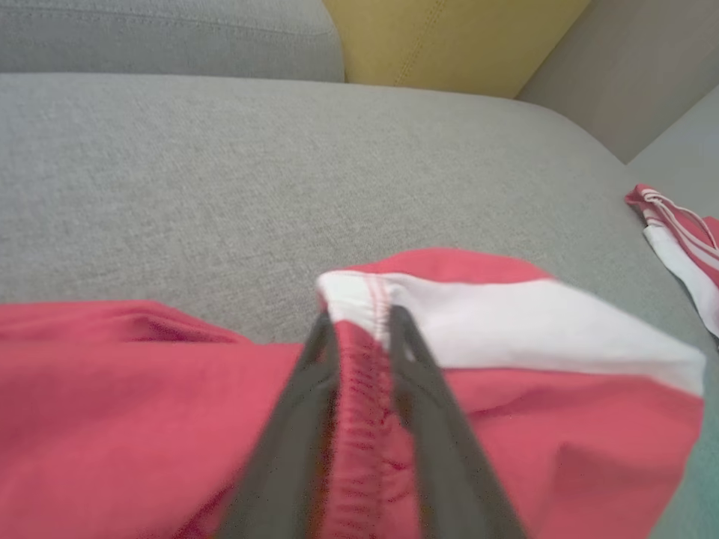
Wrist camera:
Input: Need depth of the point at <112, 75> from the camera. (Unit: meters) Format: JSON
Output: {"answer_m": 0.199}
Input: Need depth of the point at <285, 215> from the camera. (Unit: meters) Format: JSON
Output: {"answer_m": 0.170}
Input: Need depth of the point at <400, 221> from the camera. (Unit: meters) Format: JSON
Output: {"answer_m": 0.198}
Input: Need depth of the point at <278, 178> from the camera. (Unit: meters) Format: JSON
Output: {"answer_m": 0.186}
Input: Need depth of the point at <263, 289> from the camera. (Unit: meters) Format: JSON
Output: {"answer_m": 0.143}
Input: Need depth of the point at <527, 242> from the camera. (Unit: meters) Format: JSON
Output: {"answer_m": 0.235}
